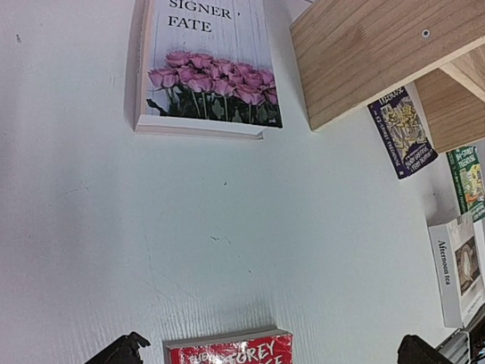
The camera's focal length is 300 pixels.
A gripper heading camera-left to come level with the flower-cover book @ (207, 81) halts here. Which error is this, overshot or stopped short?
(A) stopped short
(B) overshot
(A)
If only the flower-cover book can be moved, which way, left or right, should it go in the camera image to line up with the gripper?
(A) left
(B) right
(B)
